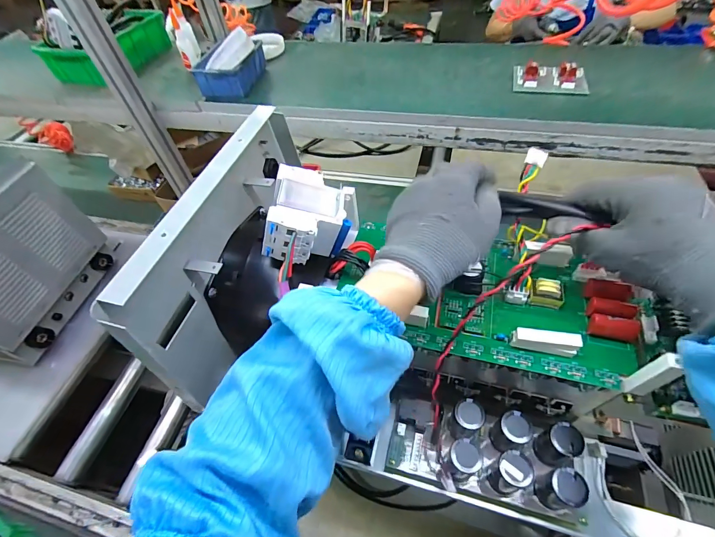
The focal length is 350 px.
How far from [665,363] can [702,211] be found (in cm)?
10.5

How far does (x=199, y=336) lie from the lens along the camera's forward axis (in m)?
0.359

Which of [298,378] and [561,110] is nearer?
[298,378]

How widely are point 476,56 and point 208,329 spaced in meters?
0.716

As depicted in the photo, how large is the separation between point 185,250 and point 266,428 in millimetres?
181

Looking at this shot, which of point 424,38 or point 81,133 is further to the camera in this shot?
point 424,38

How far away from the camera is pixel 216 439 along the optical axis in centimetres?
21.7

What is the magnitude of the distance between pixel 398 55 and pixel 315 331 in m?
0.715

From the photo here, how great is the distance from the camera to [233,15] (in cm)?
131.3

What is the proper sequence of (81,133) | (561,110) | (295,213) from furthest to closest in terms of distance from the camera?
(81,133)
(561,110)
(295,213)

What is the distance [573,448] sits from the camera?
1.046ft

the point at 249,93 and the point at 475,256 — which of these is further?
the point at 249,93

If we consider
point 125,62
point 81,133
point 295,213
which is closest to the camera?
point 295,213

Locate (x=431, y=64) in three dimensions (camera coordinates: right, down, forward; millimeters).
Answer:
(148, -404, 689)

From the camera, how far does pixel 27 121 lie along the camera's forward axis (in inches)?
48.19

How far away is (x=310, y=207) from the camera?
31.9 centimetres

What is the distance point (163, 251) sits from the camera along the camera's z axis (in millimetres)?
274

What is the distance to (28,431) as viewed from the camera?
71.2 cm

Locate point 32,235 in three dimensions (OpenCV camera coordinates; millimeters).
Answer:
(-651, -65, 695)

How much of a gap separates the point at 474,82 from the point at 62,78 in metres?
0.900

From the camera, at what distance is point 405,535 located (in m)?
0.559

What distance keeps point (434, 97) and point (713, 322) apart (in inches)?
21.04

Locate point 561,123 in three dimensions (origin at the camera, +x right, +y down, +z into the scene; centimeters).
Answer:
(31.6, -22.4, 53.7)
